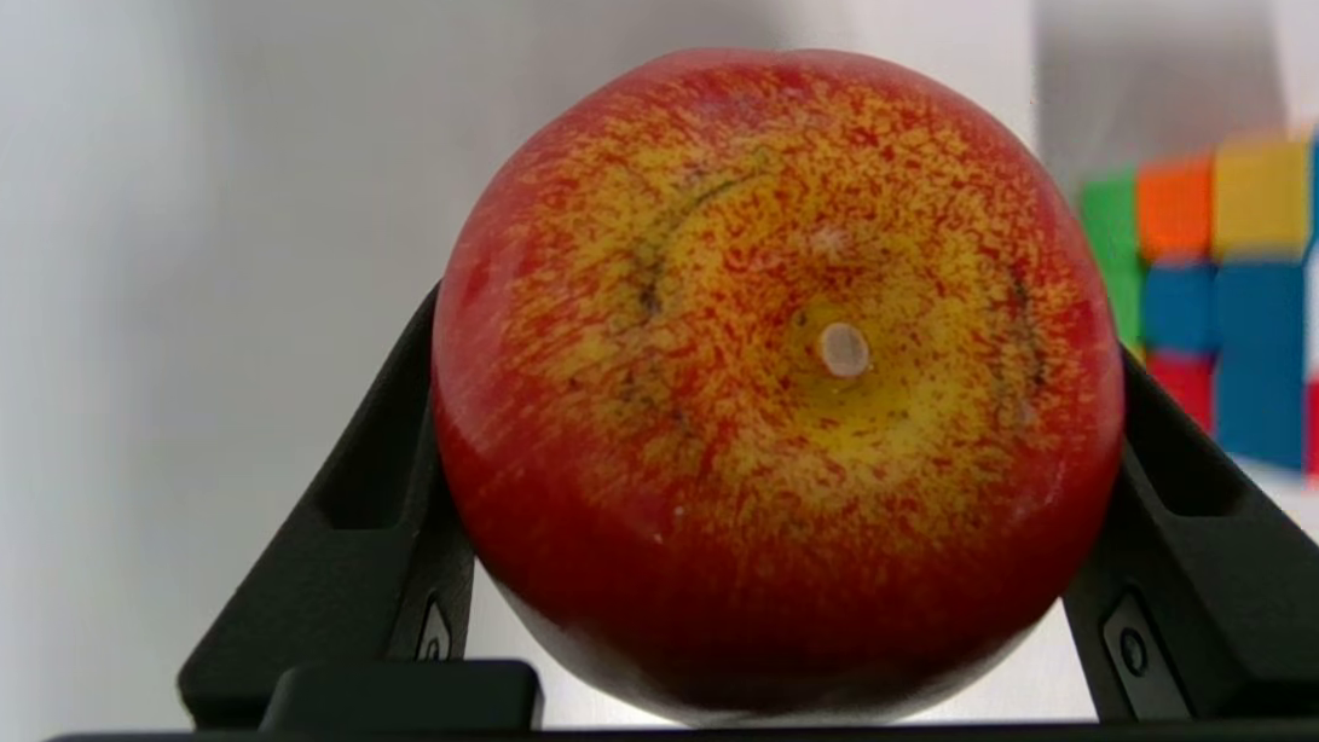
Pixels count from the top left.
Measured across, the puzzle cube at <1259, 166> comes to 0.6 inches.
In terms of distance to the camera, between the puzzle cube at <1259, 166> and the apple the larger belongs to the puzzle cube.
